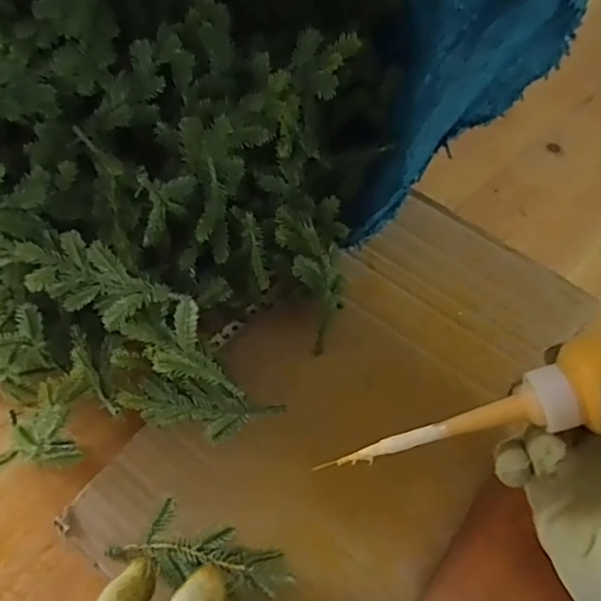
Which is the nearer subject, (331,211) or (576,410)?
(576,410)

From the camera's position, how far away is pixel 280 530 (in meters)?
0.298

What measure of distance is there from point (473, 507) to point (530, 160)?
29.8 centimetres

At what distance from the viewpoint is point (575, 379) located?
0.874ft

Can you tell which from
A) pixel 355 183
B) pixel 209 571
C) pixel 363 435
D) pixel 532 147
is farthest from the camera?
pixel 532 147

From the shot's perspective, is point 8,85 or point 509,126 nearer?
point 8,85

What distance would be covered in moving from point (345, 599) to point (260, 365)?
0.451ft

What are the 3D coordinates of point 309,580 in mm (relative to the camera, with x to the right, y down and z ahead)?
(4, 141, 286)

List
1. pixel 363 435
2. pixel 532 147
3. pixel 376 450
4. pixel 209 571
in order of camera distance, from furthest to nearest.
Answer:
pixel 532 147 > pixel 363 435 > pixel 376 450 > pixel 209 571

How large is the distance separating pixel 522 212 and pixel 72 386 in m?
0.340

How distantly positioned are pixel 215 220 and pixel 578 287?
25.4 centimetres

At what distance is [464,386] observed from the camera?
0.352 meters

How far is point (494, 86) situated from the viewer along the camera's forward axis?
12.56 inches

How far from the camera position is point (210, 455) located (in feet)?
1.039

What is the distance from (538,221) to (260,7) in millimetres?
253

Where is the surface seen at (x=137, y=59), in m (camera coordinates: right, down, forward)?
(-0.099, -0.145, 0.339)

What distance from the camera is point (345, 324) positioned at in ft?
1.207

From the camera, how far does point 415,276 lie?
1.312ft

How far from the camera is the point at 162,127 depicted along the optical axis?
33.4cm

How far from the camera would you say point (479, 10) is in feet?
1.006

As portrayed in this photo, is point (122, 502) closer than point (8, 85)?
Yes

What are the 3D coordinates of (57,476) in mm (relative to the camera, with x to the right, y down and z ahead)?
(-136, 99, 309)

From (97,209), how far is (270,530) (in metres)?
0.205
